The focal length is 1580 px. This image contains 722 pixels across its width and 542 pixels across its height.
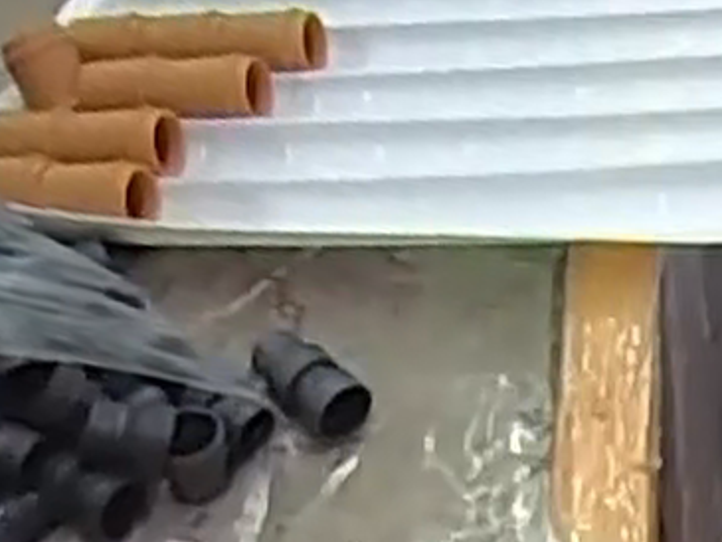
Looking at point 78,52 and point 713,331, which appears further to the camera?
point 713,331

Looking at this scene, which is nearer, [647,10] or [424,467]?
[424,467]

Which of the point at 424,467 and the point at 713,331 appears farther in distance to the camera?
the point at 713,331

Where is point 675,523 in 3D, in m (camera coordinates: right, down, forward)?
(0.129, 0.105, 0.645)

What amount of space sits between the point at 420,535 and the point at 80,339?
0.11 m

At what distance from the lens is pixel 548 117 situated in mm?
556

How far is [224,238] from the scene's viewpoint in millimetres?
546

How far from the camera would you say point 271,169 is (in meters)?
0.57

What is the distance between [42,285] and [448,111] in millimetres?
159

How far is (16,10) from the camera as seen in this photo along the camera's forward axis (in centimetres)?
72.1

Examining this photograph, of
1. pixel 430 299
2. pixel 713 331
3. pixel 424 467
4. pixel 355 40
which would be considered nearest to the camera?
pixel 424 467

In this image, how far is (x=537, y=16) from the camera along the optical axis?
1.976ft

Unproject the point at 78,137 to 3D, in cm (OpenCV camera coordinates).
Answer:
(-9.9, -4.8, 58.9)

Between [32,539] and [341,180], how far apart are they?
159 mm

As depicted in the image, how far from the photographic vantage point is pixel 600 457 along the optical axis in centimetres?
45.0

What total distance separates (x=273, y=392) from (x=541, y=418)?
84 mm

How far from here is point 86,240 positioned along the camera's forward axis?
556 millimetres

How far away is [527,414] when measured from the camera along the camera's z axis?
0.49m

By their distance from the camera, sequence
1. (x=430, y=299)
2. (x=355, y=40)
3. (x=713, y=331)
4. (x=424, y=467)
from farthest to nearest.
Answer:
(x=713, y=331) → (x=355, y=40) → (x=430, y=299) → (x=424, y=467)

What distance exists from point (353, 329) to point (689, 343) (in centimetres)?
22.1

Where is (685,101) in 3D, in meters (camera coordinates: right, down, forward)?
(0.113, -0.059, 0.542)

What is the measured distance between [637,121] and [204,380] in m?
0.17

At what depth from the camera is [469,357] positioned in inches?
20.25
